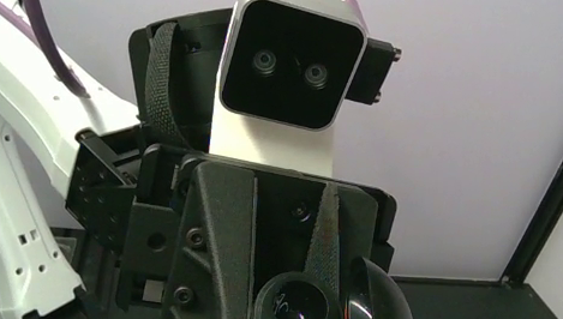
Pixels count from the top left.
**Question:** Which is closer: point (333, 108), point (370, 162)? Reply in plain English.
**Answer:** Point (333, 108), it seems.

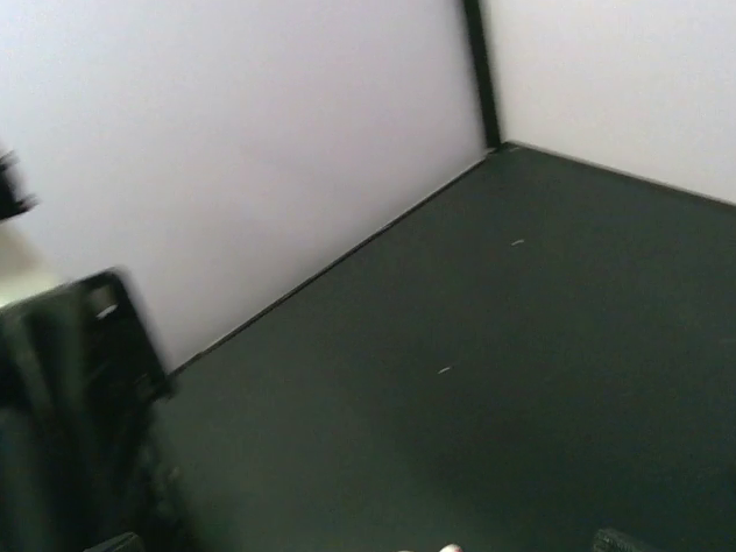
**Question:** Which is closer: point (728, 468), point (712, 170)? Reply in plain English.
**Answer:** Point (728, 468), it seems.

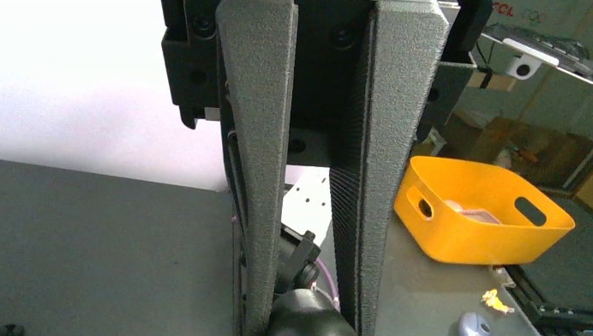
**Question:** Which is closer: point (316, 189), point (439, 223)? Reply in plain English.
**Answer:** Point (316, 189), it seems.

